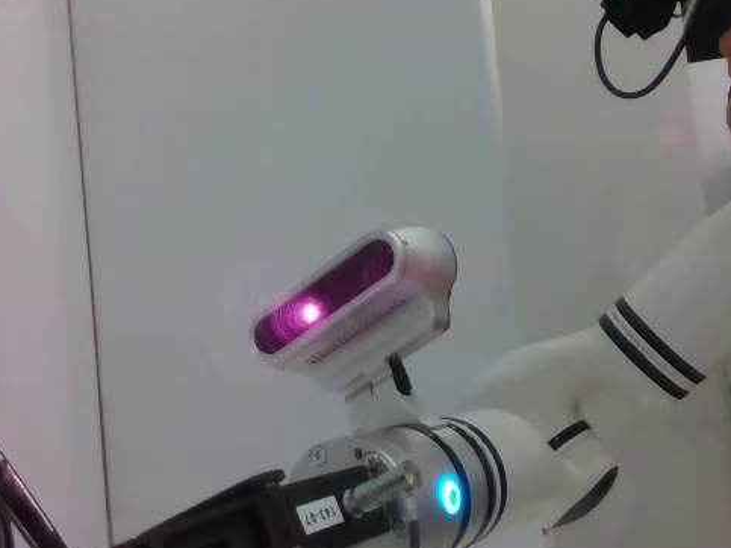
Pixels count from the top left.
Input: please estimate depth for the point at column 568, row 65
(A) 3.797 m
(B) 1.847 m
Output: (B)
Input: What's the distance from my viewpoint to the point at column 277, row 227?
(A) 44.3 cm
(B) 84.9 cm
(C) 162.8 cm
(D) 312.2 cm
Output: (B)
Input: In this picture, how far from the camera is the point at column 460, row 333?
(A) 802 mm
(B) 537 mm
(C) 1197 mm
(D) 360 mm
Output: (A)
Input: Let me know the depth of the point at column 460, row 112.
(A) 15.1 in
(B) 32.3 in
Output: (B)
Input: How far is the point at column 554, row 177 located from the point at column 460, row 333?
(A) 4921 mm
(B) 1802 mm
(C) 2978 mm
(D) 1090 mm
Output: (D)
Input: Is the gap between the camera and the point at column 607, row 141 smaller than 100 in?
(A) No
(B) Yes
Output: (B)
